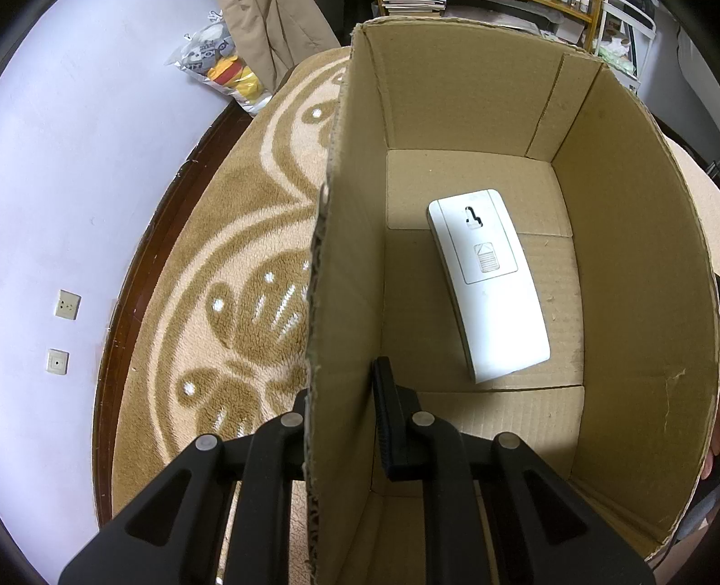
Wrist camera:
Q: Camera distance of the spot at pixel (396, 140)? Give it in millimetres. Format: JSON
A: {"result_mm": 180}
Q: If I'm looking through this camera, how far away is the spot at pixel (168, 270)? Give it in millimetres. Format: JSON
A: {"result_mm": 238}
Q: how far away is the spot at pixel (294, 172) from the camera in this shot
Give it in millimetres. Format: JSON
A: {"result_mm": 230}
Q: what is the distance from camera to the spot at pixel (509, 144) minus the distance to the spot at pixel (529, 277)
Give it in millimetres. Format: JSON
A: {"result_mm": 28}
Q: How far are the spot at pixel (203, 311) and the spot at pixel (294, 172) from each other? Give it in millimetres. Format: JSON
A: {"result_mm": 145}
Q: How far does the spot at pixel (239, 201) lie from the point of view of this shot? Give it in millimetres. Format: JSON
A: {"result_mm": 236}
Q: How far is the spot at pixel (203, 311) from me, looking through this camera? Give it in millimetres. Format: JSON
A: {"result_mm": 210}
